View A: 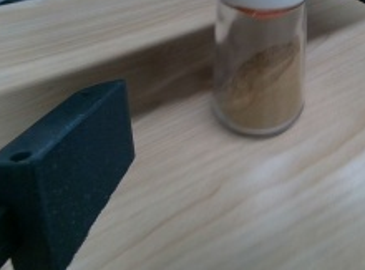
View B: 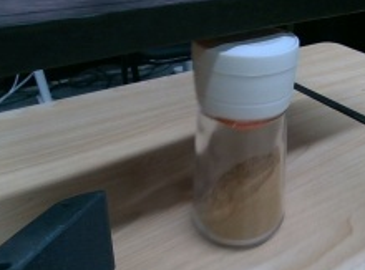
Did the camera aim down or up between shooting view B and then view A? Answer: down
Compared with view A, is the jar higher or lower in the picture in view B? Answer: lower
